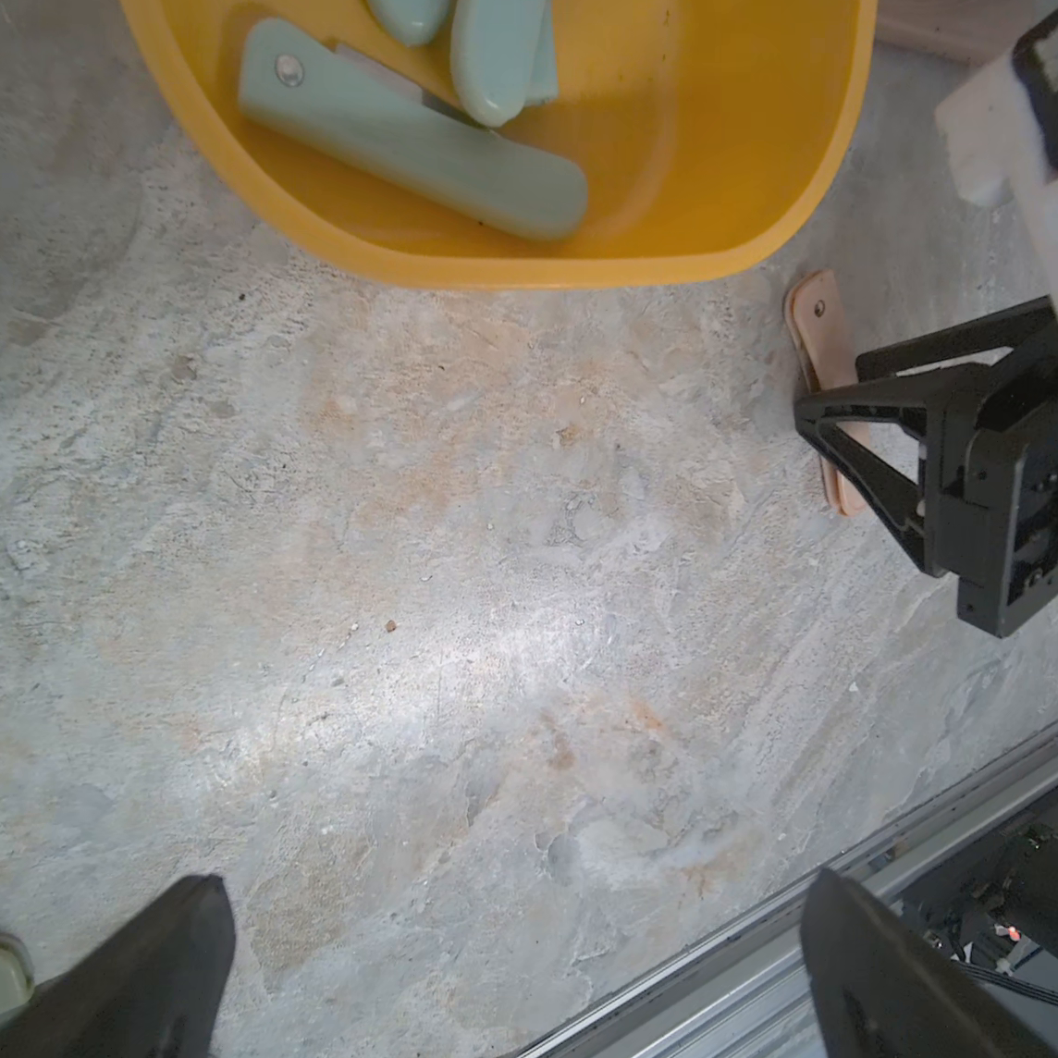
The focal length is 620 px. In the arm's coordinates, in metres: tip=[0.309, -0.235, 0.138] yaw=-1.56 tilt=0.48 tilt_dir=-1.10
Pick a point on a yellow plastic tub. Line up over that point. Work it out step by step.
Yellow plastic tub: pixel (713, 62)
Going straight down, the gripper lands at: (362, 614)
Error right in the picture ≈ 0.109 m
Error up in the picture ≈ 0.154 m
Picture right, in the arm's axes = (cos(yaw), sin(yaw)) = (cos(-1.56), sin(-1.56)) = (0.011, -1.000)
Picture up, in the arm's axes = (-sin(yaw), cos(yaw)) = (1.000, 0.011)
Move = error right × picture right + error up × picture up = 0.109 × (0.011, -1.000) + 0.154 × (1.000, 0.011) = (0.155, -0.107) m
Target = tip + move = (0.309, -0.235) + (0.155, -0.107) = (0.464, -0.342) m
Distance to move = √(0.155² + (-0.107)²) = 0.188 m
Lined up already (within 0.02 m)? 0.188 ≥ 0.02, so no
